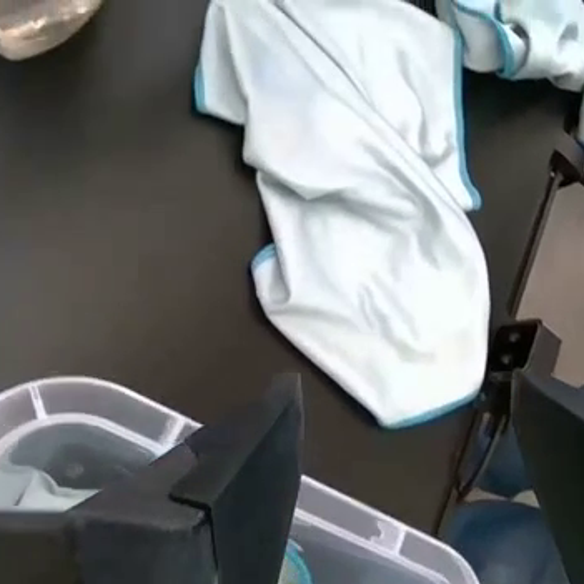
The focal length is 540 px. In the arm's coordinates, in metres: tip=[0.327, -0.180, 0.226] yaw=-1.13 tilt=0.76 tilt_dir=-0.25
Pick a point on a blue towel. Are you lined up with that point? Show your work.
Blue towel: at (368, 250)
Going straight down, the gripper lands at: (161, 413)
Error right in the picture: about 0.116 m
Error up in the picture: about 0.106 m
Picture right, in the arm's axes = (cos(yaw), sin(yaw)) = (cos(-1.13), sin(-1.13)) = (0.427, -0.904)
Picture up, in the arm's axes = (-sin(yaw), cos(yaw)) = (0.904, 0.427)
Move = error right * picture right + error up * picture up = 0.116 * (0.427, -0.904) + 0.106 * (0.904, 0.427) = (0.145, -0.060) m
Target = tip + move = (0.327, -0.180) + (0.145, -0.060) = (0.472, -0.240) m
Length of the move = sqrt(0.145^2 + (-0.060)^2) = 0.157 m
Lined up (within 0.02 m)? 0.157 >= 0.02, so no
